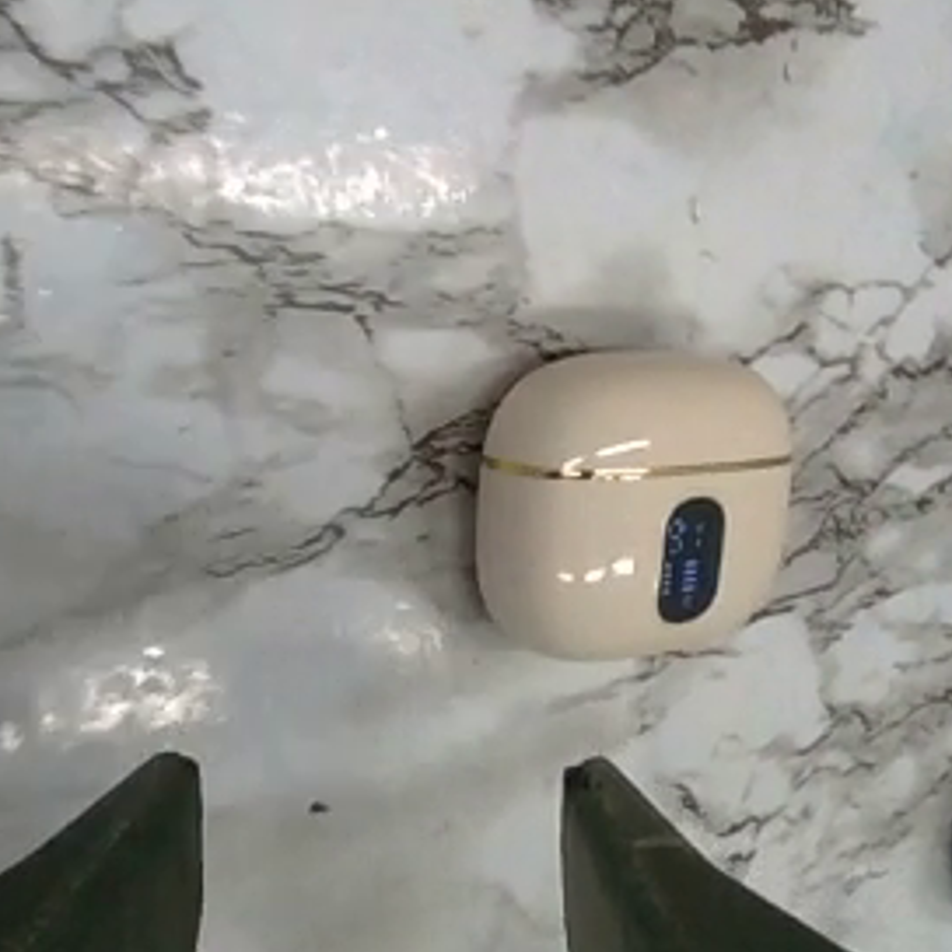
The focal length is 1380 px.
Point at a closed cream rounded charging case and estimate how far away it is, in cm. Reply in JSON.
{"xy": [631, 502], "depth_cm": 19.0}
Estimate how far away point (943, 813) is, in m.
0.295
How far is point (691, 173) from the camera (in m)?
0.214
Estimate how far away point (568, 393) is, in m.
0.189
